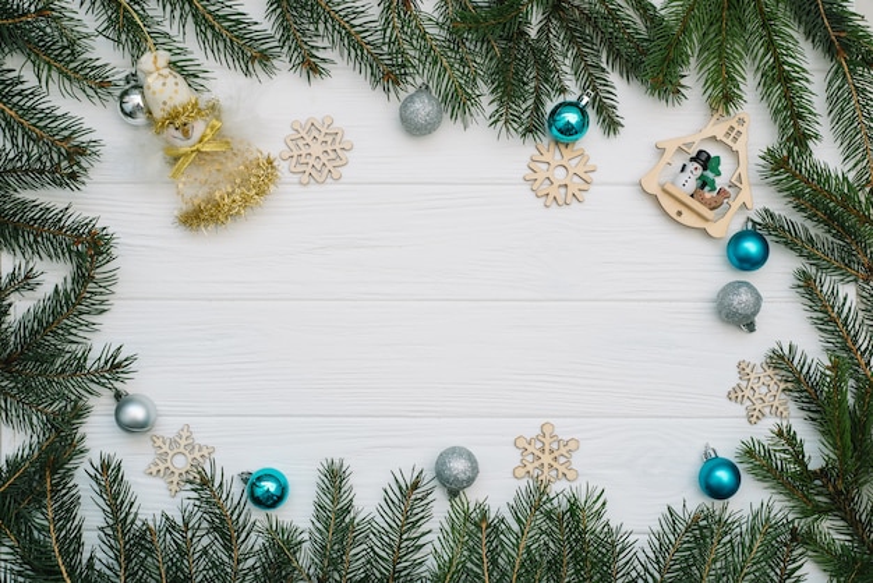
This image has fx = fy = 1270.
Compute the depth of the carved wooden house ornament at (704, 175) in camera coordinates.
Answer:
914 millimeters
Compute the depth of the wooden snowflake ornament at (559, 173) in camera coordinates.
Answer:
932 millimeters
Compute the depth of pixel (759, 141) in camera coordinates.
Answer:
929 millimeters
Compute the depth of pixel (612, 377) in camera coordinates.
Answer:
926 millimeters
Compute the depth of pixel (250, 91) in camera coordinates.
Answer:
920 millimeters
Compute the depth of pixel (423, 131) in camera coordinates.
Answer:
909 millimeters
